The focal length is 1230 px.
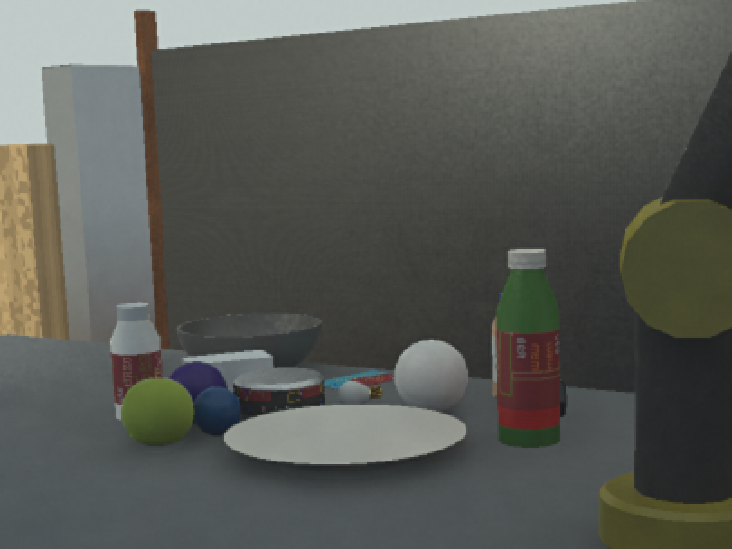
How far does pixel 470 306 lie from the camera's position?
1656 millimetres

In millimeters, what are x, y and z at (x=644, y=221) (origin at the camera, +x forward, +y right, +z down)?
(701, 155, -29)

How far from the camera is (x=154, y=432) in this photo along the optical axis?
1.01 metres

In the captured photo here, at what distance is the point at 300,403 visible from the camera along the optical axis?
1.11m

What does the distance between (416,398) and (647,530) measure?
1.318 feet

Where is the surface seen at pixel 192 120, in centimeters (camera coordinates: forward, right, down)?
(188.0, -26.5, -23.5)

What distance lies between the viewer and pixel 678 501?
0.73 meters

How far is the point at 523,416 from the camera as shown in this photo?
3.259 ft

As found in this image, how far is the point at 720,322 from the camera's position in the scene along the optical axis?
0.70m

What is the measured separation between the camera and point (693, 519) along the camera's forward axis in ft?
2.33

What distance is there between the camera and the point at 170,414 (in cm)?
101.0

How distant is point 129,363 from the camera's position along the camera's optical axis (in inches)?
44.23

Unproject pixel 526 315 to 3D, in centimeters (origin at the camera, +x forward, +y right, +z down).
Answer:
(98.3, 12.7, 3.3)
